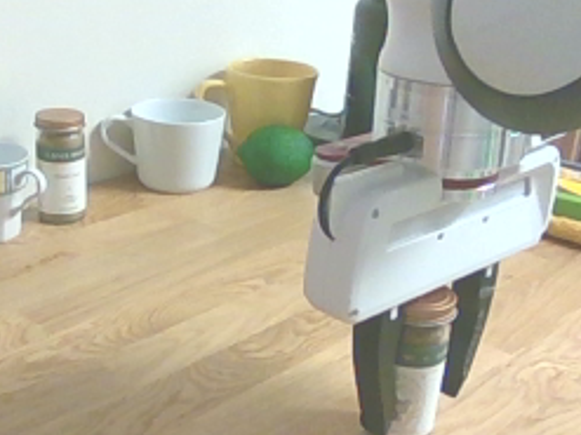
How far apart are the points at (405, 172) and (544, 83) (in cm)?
14.0
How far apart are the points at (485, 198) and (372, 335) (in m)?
0.11
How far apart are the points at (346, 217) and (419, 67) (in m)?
0.09
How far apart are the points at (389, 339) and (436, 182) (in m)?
0.10
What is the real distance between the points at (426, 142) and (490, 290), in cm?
14.8
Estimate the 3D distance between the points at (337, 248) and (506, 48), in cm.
15.6
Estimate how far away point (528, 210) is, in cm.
58.1
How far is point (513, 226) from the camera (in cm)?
57.6
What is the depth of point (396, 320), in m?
0.54
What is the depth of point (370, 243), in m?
0.49
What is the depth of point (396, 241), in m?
0.50
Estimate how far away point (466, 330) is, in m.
0.61
